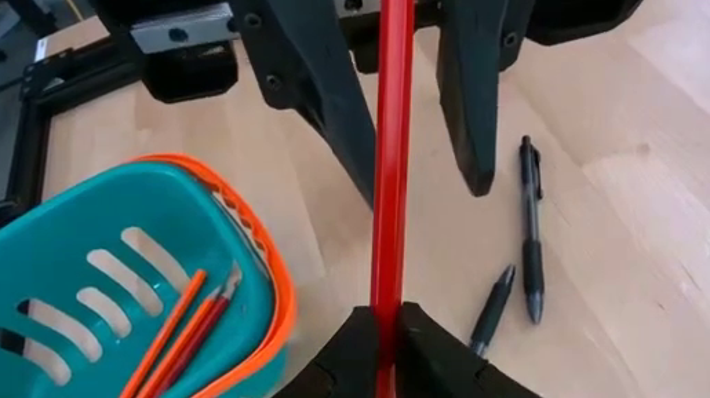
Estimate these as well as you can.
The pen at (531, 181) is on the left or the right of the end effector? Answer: right
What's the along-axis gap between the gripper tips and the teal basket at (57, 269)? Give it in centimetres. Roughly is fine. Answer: approximately 17 centimetres
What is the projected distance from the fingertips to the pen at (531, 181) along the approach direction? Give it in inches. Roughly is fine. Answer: approximately 8 inches
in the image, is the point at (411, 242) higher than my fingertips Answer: yes
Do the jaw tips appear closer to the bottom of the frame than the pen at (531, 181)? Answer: yes
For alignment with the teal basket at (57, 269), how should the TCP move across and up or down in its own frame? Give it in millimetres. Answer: 197 millimetres left, 55 millimetres down
